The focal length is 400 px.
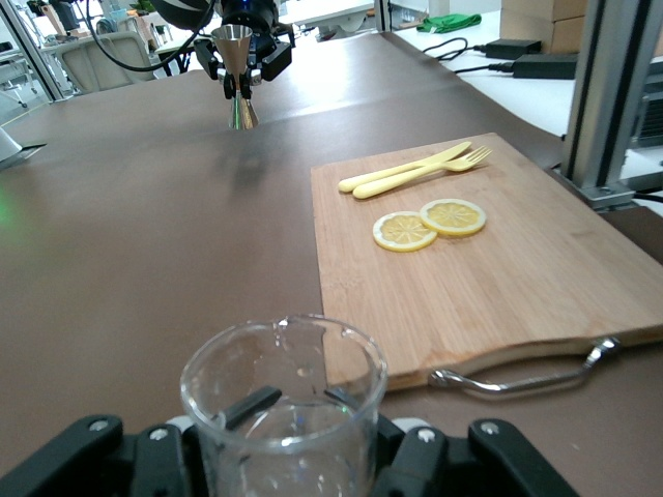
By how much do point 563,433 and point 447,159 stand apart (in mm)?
311

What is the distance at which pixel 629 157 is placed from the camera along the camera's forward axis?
1.441 feet

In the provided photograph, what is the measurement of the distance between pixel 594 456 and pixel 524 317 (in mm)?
84

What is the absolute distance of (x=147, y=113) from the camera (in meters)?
1.001

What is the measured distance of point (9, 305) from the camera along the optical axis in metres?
0.410

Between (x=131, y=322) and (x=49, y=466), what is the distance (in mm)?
295

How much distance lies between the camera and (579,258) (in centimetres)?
29.6

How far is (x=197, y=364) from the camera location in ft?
0.415

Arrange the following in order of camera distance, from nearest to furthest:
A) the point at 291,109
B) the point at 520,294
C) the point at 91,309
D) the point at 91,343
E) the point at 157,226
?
1. the point at 520,294
2. the point at 91,343
3. the point at 91,309
4. the point at 157,226
5. the point at 291,109

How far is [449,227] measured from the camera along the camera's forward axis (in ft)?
1.131

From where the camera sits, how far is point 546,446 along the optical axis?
0.690 ft

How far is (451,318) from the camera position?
0.888 feet

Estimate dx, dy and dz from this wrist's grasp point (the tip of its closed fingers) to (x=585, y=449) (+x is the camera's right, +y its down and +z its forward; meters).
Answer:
(0.141, 0.044, 0.042)

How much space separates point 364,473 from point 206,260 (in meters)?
0.354

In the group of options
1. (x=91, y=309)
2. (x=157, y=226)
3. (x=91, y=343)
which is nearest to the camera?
(x=91, y=343)

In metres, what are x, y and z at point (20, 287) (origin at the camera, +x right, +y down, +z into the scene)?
(-0.344, 0.041, 0.434)

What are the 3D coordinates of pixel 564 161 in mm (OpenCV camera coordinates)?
(234, -91, 406)

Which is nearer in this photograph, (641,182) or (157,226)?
(641,182)

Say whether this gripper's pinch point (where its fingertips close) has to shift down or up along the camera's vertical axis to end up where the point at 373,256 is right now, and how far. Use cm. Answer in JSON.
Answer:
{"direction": "up", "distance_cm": 5.5}

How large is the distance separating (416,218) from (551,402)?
0.188 m

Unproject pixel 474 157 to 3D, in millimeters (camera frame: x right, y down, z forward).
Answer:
(156, -102, 442)

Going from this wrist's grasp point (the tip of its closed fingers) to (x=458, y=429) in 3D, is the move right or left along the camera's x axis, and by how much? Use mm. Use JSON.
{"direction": "right", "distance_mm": 81}

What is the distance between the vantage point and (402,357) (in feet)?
0.825

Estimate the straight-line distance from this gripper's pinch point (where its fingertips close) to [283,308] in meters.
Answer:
0.173

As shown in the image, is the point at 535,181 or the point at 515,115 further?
the point at 515,115

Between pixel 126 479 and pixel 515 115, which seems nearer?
pixel 126 479

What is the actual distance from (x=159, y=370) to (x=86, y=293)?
162 millimetres
